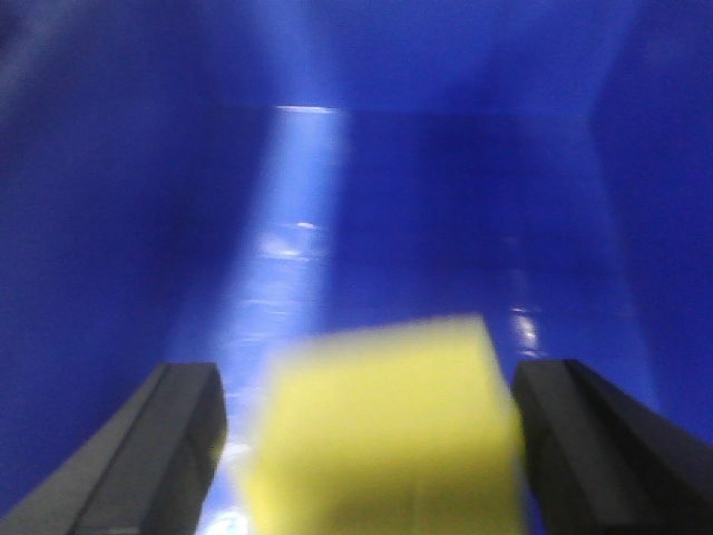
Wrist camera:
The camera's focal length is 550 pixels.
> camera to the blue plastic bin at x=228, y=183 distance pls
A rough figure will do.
About 42 centimetres
